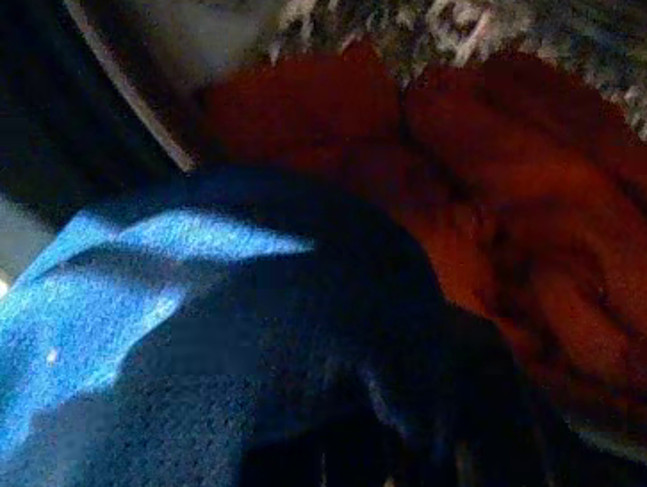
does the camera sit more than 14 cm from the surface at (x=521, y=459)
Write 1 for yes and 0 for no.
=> 0
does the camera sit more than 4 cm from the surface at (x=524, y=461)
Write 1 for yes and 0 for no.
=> 1
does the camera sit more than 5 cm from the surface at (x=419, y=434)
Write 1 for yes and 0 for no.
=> 1
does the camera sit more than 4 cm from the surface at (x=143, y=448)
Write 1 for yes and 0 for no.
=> 1
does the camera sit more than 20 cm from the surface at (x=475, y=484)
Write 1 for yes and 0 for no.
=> 0
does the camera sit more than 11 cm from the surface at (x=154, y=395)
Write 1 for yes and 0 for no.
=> 0
